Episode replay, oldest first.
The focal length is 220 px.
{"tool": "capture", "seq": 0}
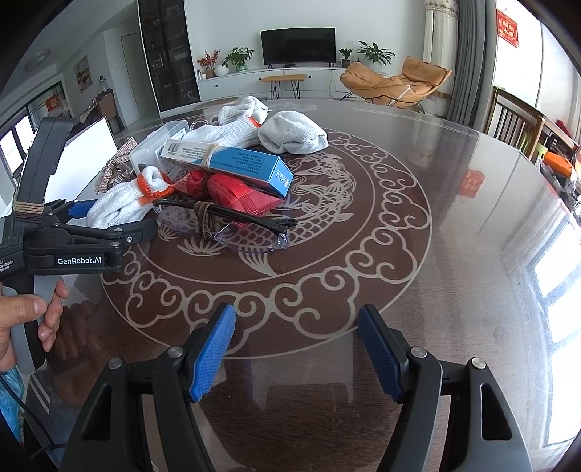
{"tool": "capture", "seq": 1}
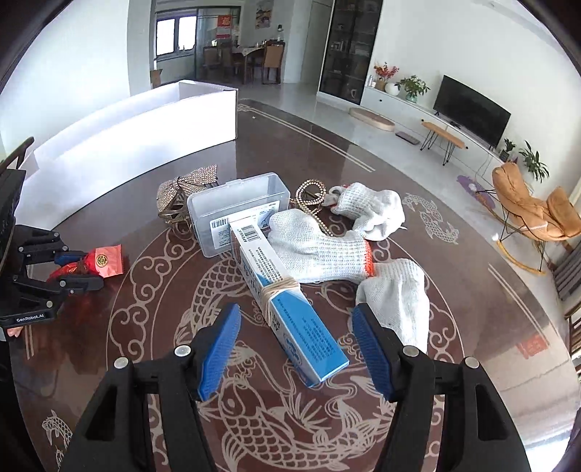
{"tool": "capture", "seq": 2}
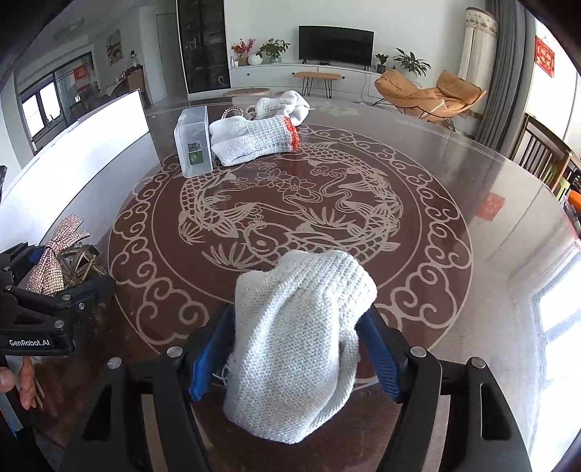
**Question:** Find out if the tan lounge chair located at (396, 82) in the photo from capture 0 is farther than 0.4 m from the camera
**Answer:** yes

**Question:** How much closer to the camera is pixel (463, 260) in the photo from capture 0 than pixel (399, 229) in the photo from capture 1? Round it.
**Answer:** 0.13 m

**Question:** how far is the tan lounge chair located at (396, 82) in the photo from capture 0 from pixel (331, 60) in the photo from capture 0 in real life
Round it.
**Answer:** 1.39 m

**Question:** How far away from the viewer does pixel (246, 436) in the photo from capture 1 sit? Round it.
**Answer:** 0.11 m

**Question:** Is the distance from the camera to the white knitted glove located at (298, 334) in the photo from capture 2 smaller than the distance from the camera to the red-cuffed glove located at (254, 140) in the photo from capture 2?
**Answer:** yes

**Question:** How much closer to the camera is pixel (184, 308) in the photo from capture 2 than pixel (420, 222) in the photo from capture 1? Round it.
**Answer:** 0.16 m

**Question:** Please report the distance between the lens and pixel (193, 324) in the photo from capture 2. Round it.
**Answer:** 0.12 m

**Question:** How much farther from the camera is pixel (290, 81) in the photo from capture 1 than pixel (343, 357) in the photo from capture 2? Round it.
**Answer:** 3.42 m

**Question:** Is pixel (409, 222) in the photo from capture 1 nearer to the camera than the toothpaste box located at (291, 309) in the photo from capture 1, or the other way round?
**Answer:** the toothpaste box located at (291, 309) in the photo from capture 1

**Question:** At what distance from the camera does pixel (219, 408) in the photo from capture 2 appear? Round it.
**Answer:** 0.09 m

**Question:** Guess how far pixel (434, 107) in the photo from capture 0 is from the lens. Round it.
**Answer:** 1.79 m

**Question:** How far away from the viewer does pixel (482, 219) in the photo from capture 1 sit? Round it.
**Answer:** 1.31 m

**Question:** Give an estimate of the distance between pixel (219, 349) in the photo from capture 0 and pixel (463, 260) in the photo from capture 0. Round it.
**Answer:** 0.18 m

